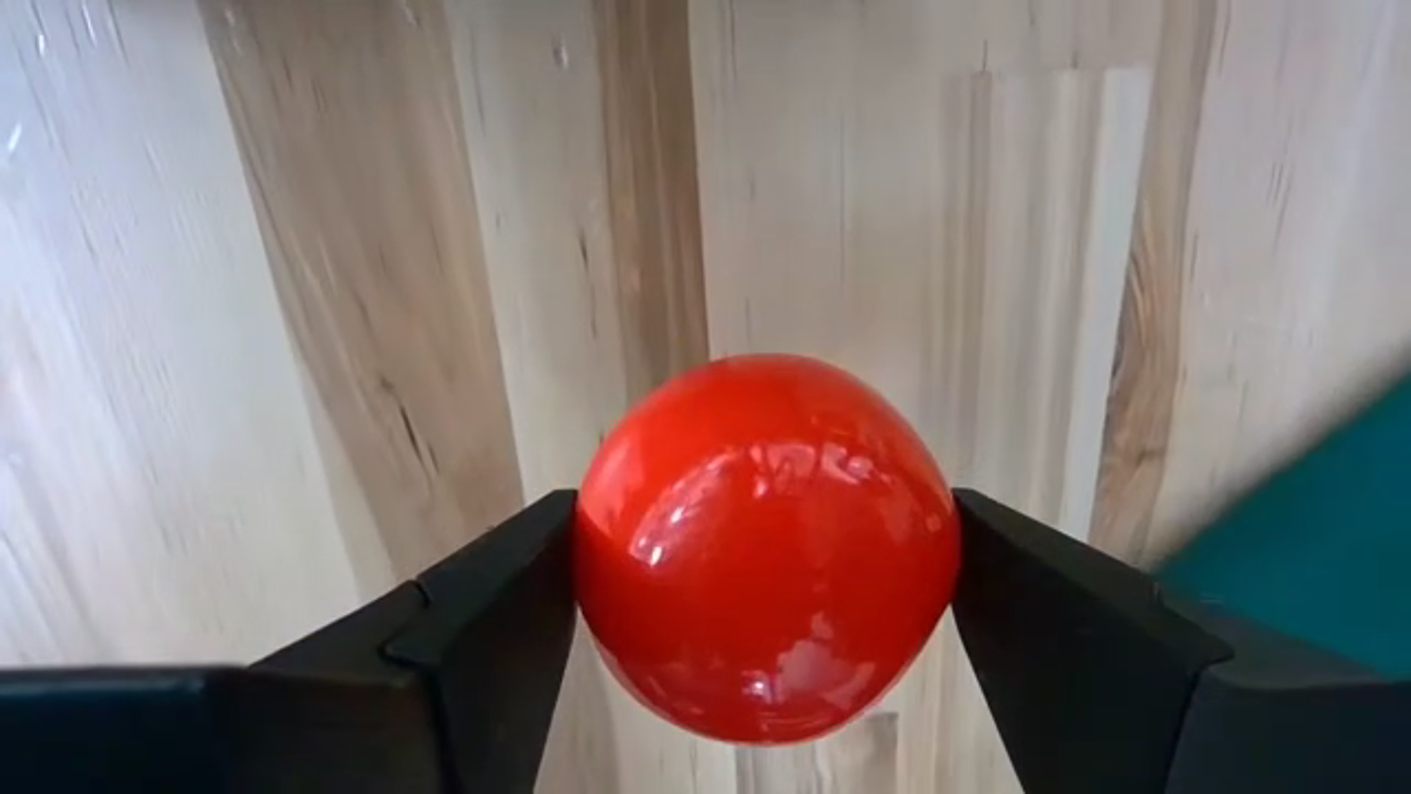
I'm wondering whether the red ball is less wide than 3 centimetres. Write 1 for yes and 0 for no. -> 0
